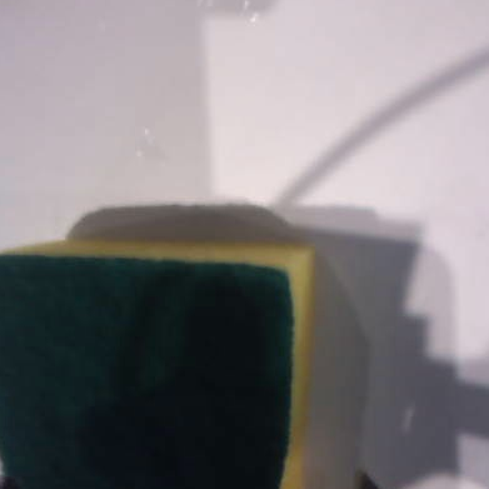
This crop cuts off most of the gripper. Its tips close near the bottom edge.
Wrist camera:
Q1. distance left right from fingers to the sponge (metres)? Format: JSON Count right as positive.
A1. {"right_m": -0.010}

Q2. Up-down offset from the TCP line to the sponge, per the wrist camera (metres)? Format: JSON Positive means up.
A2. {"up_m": 0.008}

